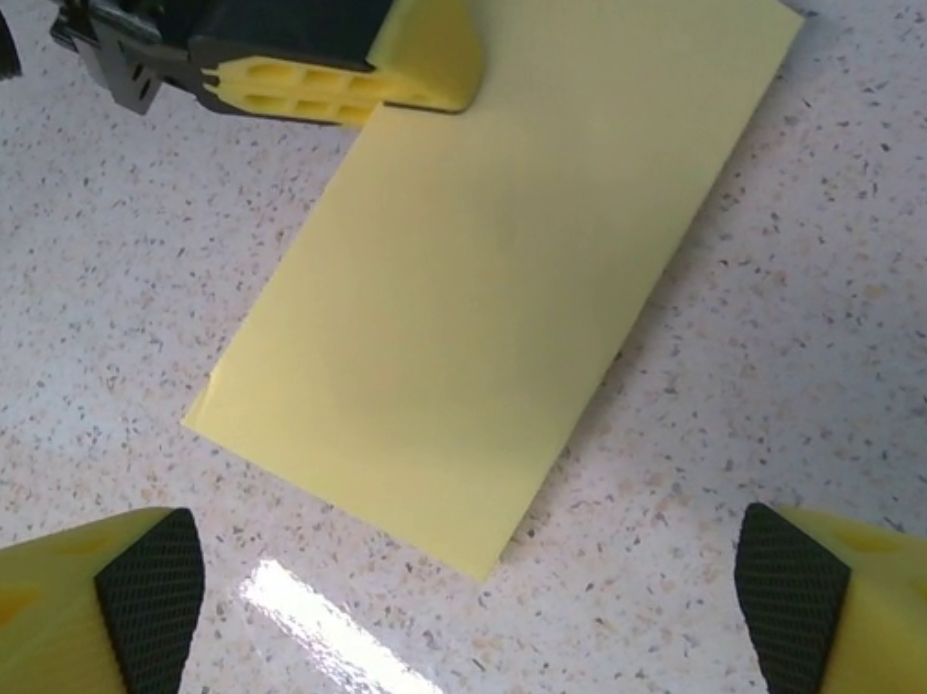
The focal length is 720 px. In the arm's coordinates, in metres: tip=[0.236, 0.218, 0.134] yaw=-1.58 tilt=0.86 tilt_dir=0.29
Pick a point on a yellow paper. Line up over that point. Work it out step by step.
Yellow paper: at (417, 360)
Going straight down, the gripper lands at: (614, 542)
Gap right in the image ≈ -0.041 m
Gap up in the image ≈ 0.047 m
Image right, in the arm's axes = (cos(yaw), sin(yaw)) = (cos(-1.58), sin(-1.58)) = (-0.009, -1.000)
Image up, in the arm's axes = (-sin(yaw), cos(yaw)) = (1.000, -0.009)
Move = gap right × image right + gap up × image up = -0.041 × (-0.009, -1.000) + 0.047 × (1.000, -0.009) = (0.047, 0.041) m
New position = tip + move = (0.236, 0.218) + (0.047, 0.041) = (0.283, 0.259) m
Length of the move = √(0.047² + 0.041²) = 0.062 m
Lined up before moving (within 0.02 m)? 0.062 ≥ 0.02, so no
